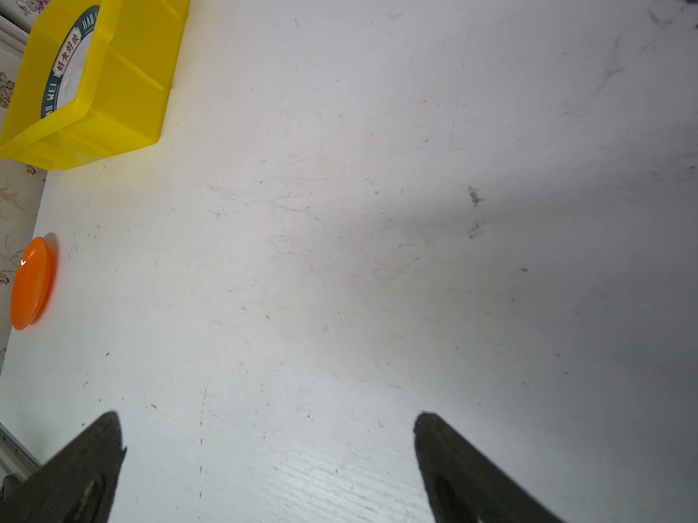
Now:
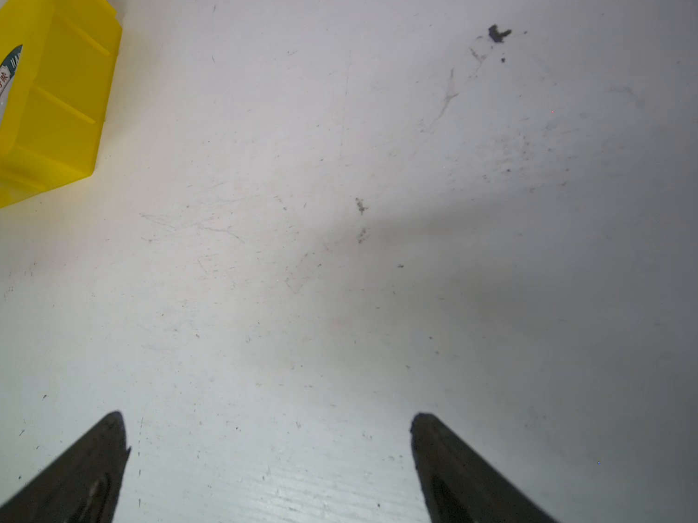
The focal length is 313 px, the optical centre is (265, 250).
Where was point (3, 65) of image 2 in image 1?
[75, 27]
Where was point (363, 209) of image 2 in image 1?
[477, 201]
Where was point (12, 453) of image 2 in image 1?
[75, 401]
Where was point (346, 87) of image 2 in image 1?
[463, 58]
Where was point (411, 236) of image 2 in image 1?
[540, 237]
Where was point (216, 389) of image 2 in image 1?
[286, 373]
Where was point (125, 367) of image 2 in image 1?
[188, 338]
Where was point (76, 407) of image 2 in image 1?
[138, 369]
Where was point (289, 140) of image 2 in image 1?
[385, 117]
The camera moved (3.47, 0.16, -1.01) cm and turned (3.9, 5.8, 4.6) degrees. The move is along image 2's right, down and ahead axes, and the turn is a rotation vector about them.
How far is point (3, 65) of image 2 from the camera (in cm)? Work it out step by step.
In image 1: (75, 27)
Lens distortion: small, but non-square pixels can throw off triangulation
Depth ≈ 46.5 cm
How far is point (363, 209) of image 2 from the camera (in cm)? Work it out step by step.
In image 1: (477, 201)
Lens distortion: small
With the camera's turn undone = (477, 201) rotated by (-3.9, -5.8, -4.6) degrees = (429, 210)
Shift in x = 429 − 363 = 66 px
Pixels from centre = 429 − 265 = 164 px
Depth = (focal length × move right − pixels from centre × move ahead) / shift = (313 × 3.47 − 164 × (-1.01)) / 66 = (1086.11 − (-165.64)) / 66 = 1251.75 / 66 = 19.0 cm
